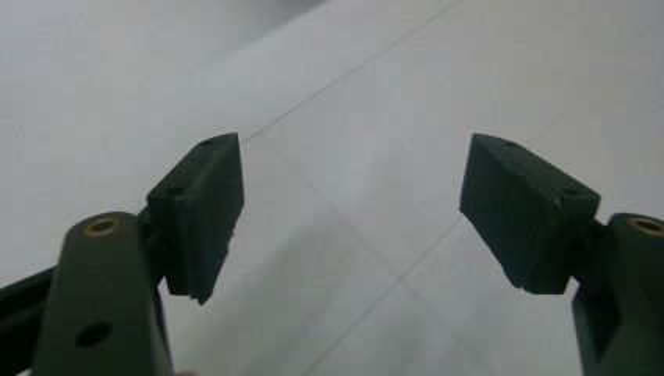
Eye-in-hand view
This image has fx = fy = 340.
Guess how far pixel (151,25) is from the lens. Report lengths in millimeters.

196 millimeters.

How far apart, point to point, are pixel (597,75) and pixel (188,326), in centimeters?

23.7 centimeters.

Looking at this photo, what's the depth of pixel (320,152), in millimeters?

159 millimeters.

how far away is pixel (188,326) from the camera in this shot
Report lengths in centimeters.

12.2 centimeters.

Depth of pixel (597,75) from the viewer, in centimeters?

18.6 centimeters.

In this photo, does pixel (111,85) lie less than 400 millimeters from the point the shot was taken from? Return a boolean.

True

